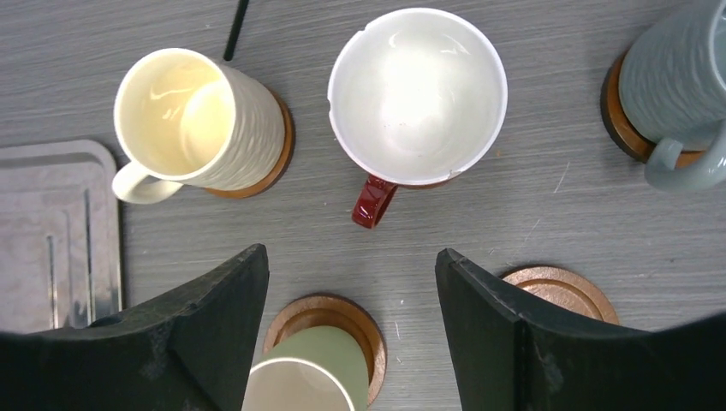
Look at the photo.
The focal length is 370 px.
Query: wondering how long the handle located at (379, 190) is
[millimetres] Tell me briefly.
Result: 34 millimetres or so.
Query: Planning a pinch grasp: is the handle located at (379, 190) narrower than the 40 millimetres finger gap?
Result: yes
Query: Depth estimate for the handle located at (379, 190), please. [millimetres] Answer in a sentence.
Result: Its depth is about 244 millimetres.
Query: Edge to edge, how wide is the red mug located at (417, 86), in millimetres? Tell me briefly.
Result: 109 millimetres, roughly.
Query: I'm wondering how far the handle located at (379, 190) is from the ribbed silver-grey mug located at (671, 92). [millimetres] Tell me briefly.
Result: Just about 195 millimetres.
